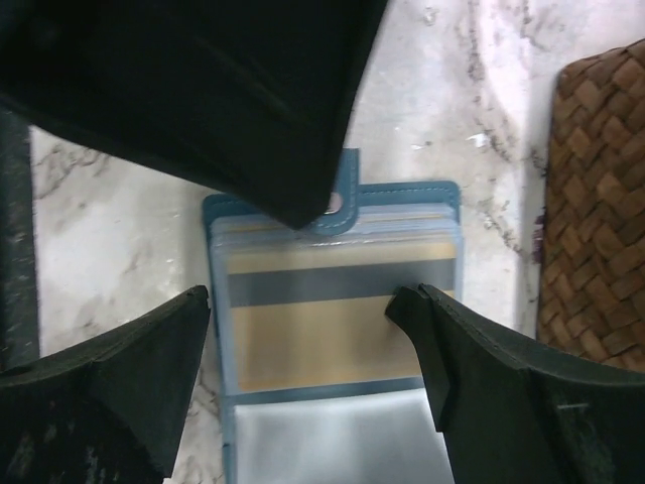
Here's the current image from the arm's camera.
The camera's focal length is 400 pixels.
Need to know the nearer one: the spot at (186,160) or the spot at (577,164).
Answer:
For the spot at (186,160) versus the spot at (577,164), closer to the camera is the spot at (186,160).
Who's closer to the camera, the spot at (339,128) or the spot at (314,353)?
Answer:
Of the spot at (339,128) and the spot at (314,353), nearest the camera position is the spot at (339,128).
Checking: how far is the spot at (425,152) from my camera right now?
Answer:
From the viewpoint of this photo, the spot at (425,152) is 6.4 inches away.
